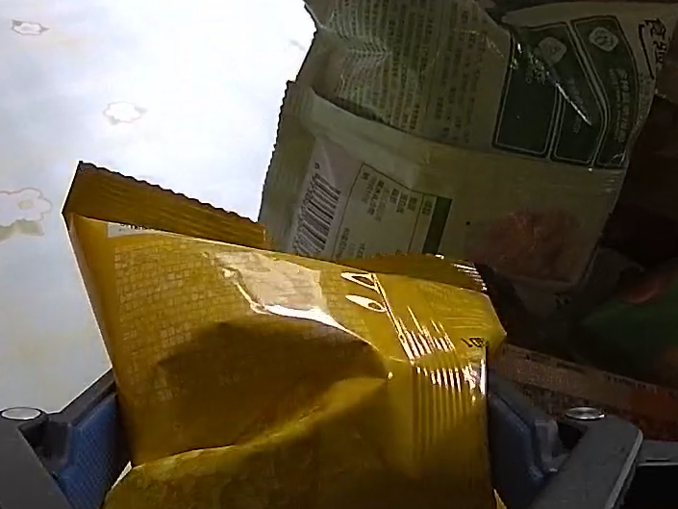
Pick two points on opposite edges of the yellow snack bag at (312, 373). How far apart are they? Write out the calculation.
Physical size ~ 6.4 cm
Opposite edges: (115, 377), (483, 371)
Size in pixels = sqrt((483 - 115)**2 + (377 - 371)**2) = 368 px
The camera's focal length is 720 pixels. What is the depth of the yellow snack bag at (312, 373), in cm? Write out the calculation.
Distance from the camera = focal length * physical size / size in pixels = 720 * 6.4 / 368 = 12.5 cm
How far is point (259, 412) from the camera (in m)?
0.116
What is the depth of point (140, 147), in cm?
35.3
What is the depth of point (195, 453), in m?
0.111
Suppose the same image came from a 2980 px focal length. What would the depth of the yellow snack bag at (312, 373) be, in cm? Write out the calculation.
Distance from the camera = focal length * physical size / size in pixels = 2980 * 6.4 / 368 = 51.8 cm
